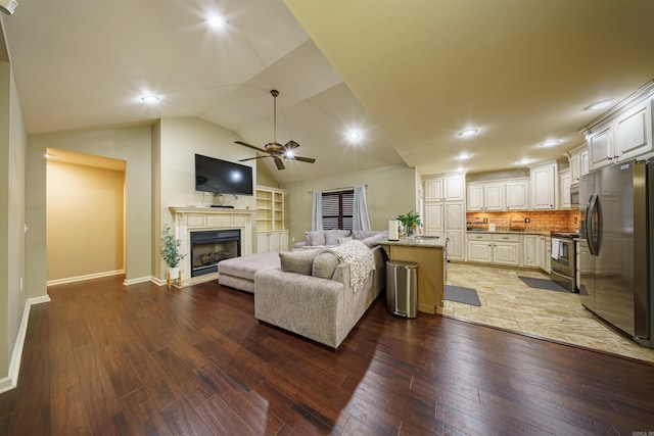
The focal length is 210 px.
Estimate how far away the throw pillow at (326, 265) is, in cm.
218.8
